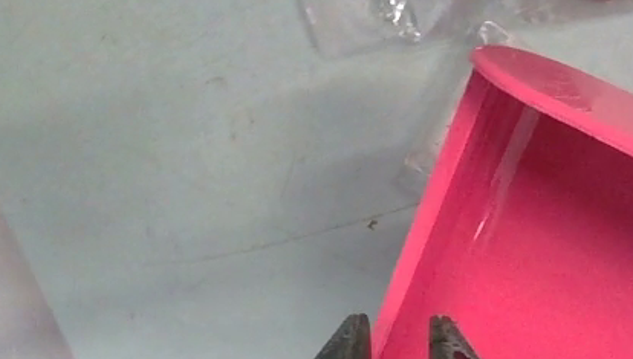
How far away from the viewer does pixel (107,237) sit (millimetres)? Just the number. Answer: 380
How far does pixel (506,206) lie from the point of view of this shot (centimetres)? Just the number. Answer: 17.6
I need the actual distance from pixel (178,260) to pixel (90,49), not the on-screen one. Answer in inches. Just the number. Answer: 4.4
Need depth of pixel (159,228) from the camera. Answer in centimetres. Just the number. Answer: 35.8
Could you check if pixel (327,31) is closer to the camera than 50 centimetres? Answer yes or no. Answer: yes
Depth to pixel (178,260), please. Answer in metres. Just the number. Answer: 0.358
